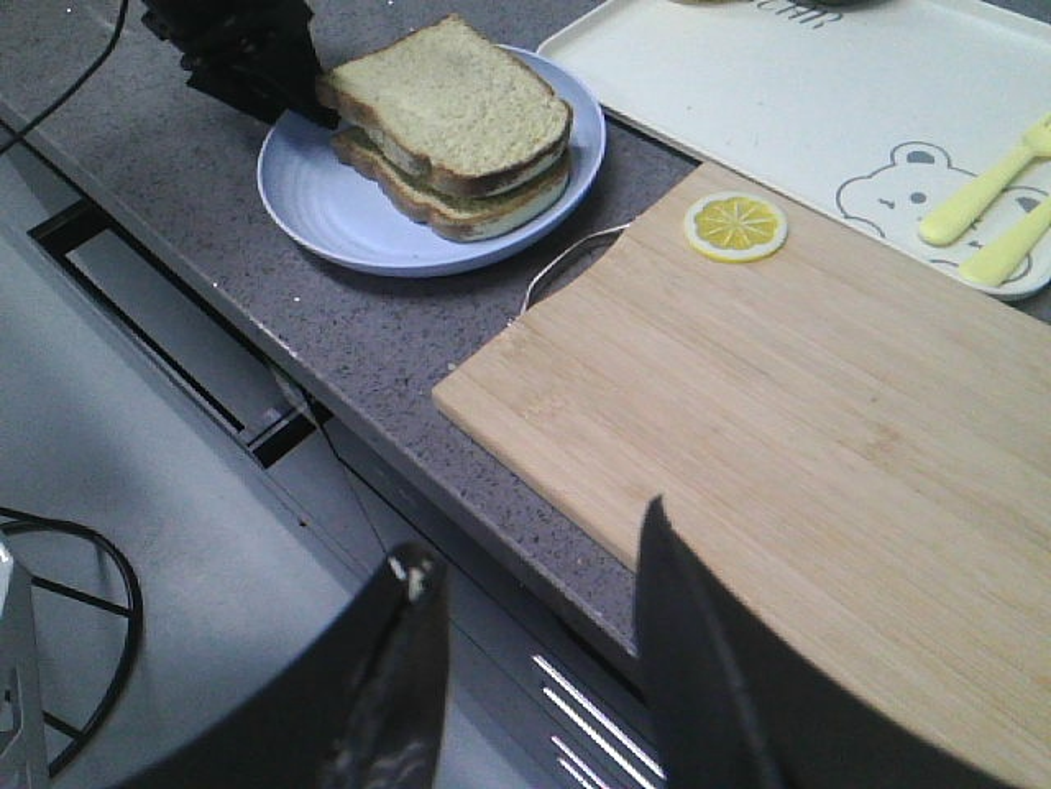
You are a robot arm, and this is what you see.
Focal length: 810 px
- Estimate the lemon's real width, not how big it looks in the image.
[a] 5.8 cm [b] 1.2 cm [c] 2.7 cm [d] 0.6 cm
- a
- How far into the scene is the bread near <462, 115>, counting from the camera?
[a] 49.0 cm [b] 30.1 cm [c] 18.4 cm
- a
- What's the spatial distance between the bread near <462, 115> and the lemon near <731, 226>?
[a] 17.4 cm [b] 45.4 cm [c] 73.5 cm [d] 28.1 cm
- a
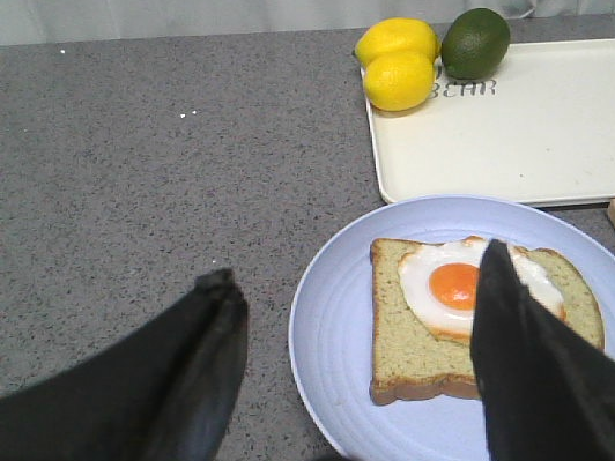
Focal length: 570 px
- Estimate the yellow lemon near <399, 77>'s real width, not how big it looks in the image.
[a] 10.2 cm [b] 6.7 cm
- b
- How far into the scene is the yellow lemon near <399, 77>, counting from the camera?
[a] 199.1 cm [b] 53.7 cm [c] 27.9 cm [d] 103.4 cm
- b
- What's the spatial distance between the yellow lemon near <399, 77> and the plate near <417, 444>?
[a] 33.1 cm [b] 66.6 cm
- a
